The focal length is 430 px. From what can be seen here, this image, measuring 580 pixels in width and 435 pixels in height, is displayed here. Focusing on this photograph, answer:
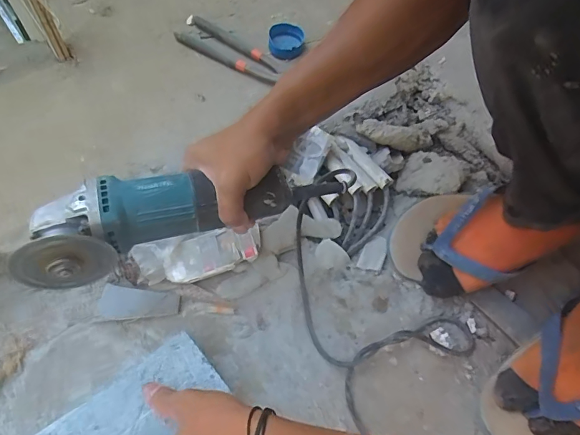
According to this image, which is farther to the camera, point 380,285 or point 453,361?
point 380,285

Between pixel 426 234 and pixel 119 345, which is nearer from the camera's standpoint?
pixel 119 345

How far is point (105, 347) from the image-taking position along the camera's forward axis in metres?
0.518

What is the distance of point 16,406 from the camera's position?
19.01 inches

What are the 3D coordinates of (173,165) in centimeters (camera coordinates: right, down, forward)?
(-15.5, -6.9, 57.3)

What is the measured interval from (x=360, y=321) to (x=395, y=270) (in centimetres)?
8.0

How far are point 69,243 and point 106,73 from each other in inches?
13.89

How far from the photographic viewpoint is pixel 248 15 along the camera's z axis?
2.334 ft

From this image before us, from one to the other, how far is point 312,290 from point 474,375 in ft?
0.716

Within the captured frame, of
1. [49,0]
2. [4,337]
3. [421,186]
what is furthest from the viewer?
[49,0]

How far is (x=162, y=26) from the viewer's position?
2.244ft

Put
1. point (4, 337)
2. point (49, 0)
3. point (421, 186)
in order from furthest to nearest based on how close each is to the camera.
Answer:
point (49, 0), point (421, 186), point (4, 337)

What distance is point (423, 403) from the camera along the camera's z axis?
1.688ft

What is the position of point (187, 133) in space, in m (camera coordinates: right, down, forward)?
(-0.140, -0.115, 0.590)

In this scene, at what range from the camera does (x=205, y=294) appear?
1.794ft

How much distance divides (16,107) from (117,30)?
200mm

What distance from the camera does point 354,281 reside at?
574mm

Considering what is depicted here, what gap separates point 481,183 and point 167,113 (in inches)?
17.64

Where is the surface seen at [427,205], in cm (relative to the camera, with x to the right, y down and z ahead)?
(18.3, -1.7, 58.1)

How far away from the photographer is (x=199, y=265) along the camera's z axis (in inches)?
21.73

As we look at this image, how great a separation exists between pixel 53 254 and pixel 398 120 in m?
0.496

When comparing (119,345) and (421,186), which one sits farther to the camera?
(421,186)

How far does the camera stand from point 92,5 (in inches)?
27.14
